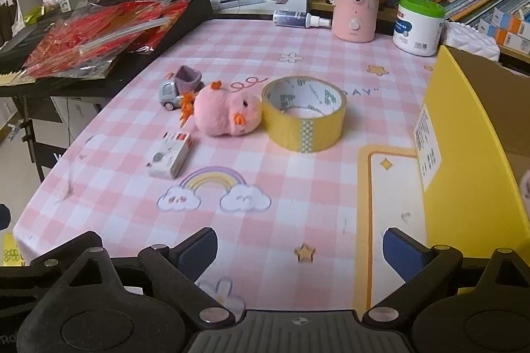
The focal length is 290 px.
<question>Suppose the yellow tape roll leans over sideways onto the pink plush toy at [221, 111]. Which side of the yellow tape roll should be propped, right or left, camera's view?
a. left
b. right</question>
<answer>a. left</answer>
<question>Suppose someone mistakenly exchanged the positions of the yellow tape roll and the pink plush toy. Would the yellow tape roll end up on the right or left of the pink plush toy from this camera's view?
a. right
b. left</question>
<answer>b. left</answer>
